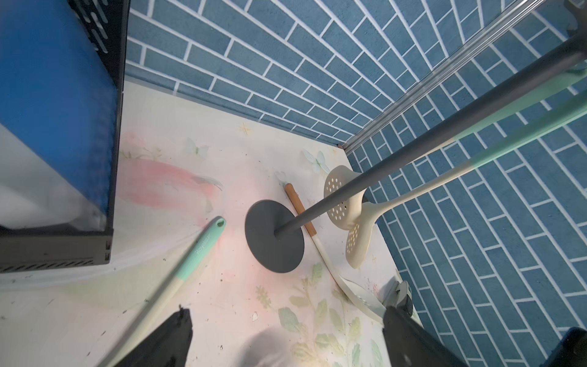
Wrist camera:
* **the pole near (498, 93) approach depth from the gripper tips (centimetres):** 14.8
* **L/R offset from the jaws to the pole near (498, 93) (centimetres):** 19.6 to the right
